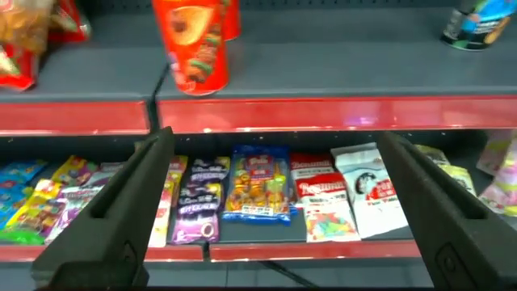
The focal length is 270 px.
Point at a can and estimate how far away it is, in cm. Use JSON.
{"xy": [189, 18], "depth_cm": 25.3}
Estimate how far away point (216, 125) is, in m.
0.315
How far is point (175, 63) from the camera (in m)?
0.291
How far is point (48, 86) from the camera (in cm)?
34.0
